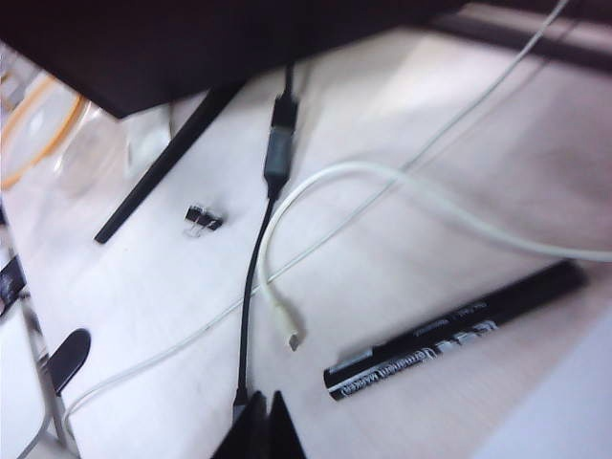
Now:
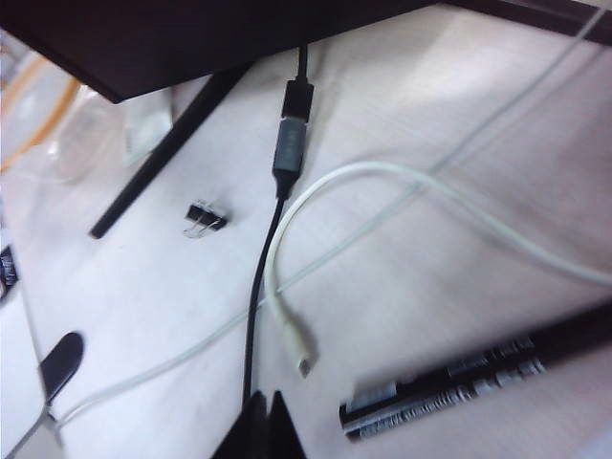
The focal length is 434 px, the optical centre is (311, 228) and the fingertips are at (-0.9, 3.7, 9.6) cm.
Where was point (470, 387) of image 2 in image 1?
[434, 346]
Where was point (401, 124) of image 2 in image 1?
[376, 131]
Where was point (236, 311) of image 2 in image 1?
[232, 300]
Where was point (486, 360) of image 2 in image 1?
[447, 321]
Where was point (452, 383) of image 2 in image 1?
[419, 346]
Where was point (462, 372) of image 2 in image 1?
[427, 332]
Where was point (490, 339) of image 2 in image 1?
[452, 306]
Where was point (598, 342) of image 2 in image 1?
[539, 301]
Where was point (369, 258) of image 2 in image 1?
[350, 246]
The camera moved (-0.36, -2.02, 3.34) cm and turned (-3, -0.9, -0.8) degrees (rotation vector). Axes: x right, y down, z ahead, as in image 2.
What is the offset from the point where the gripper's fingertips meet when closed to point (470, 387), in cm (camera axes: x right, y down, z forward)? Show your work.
In image 1: (434, 346)
Lens distortion: small
With the camera's turn undone = (434, 346) rotated by (3, 0.9, 0.8) degrees = (438, 324)
Parallax in y = 324 − 387 = -63 px
Pixels from centre = 324 − 228 = 96 px
Depth = (focal length × move down − pixels from centre × move ahead) ÷ parallax = (434 × (-2.02) − 96 × 3.34) ÷ (-63) = (-876.68 − 320.64) ÷ (-63) = -1197.32 ÷ (-63) = 19.0 cm
Right of the camera = (x − centre x) × depth ÷ focal length = (470 − 311) × 19.0 ÷ 434 = 7.0 cm
Down from the camera = (y − centre y) × depth ÷ focal length = (387 − 228) × 19.0 ÷ 434 = 7.0 cm
From the fingertips = (right, down, depth) − fingertips = (7.0, 7.0, 19.0) − (-0.9, 3.7, 9.6) = (7.9, 3.3, 9.4) cm
Would the fingertips close on that exact spot? no
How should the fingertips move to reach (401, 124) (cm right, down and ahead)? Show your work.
In image 1: (376, 131)
Lens distortion: small, but there's too little parallax to triangulate reliably
Estimated depth ≈ 27.8 cm
Right of the camera = (x − centre x) × depth ÷ focal length = (401 − 311) × 27.8 ÷ 434 = 5.8 cm
Down from the camera = (y − centre y) × depth ÷ focal length = (124 − 228) × 27.8 ÷ 434 = -6.7 cm
From the fingertips = (right, down, depth) − fingertips = (5.8, -6.7, 27.8) − (-0.9, 3.7, 9.6) = (6.7, -10.4, 18.2) cm
Would the fingertips close on that exact spot? no
